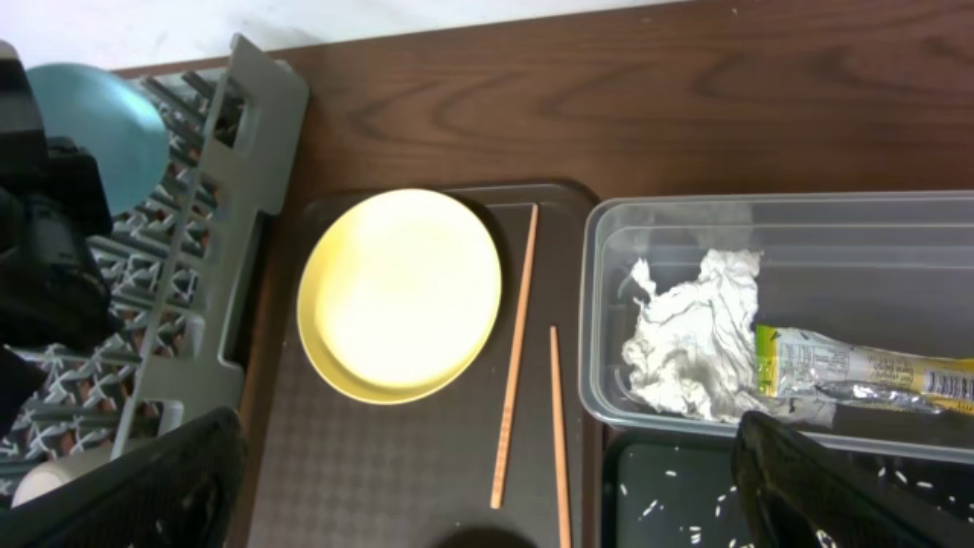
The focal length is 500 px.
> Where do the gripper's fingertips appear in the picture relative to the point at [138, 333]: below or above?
Below
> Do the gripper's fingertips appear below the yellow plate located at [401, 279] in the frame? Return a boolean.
True
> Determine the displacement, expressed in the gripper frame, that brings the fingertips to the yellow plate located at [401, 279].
7.4 centimetres to the left, 11.6 centimetres down, 32.2 centimetres forward
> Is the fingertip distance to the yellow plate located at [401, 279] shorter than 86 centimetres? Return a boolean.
True
